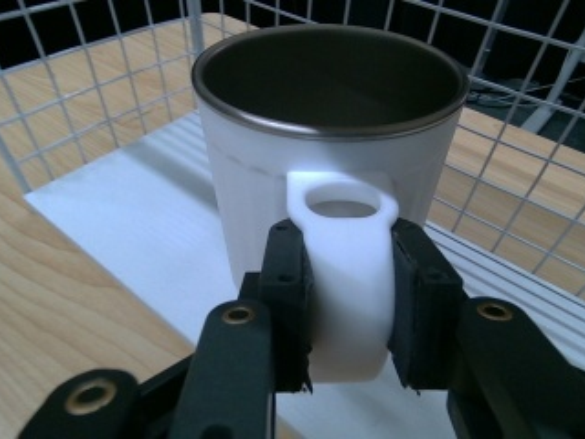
- the point at (265, 57) distance to camera: 6.5 in
- the point at (245, 368) camera range: 2.2 in
- the point at (22, 92) rearward offset from the point at (128, 317): 6.2 in
- range the point at (128, 317) to the point at (300, 412): 4.2 in
- farther-by the point at (106, 194) vs the point at (436, 417): 3.6 in
- sensor-to-point at (300, 412) distance: 6.8 in
